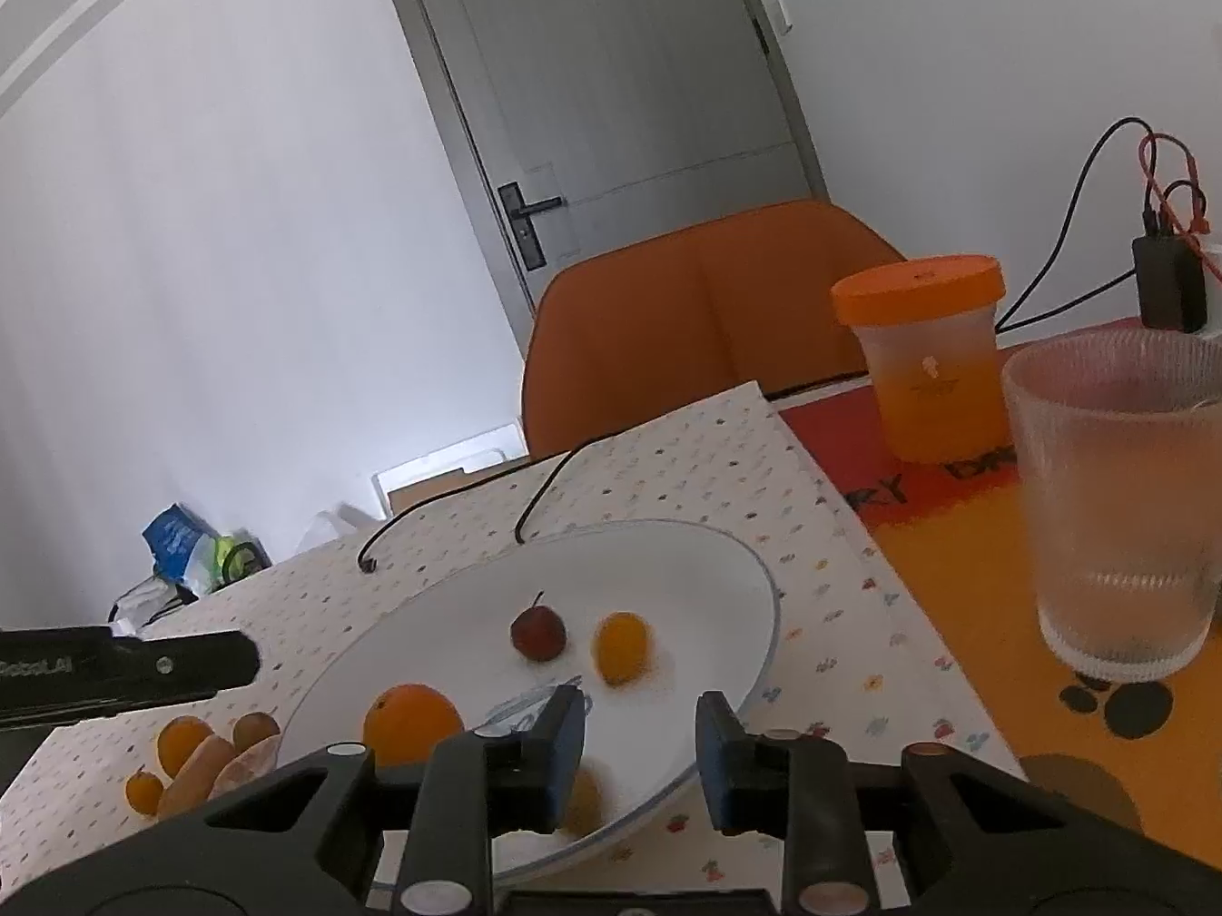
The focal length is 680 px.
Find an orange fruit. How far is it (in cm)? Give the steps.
Location: (625, 640)
Edges: (621, 613), (621, 685)
Size in the image = 685 - 613 = 72 px
Actual size ≈ 2.9 cm
Depth = focal length × actual size / size in the image = 680 × 2.9 / 72 = 27.4 cm
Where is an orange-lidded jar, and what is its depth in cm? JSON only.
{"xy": [922, 320], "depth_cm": 32.1}
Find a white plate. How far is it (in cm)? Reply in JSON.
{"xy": [705, 595], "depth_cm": 27.6}
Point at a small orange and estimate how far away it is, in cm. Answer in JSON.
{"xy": [181, 734], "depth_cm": 30.4}
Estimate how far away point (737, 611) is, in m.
0.250
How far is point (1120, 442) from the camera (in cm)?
14.7
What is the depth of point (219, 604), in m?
0.591
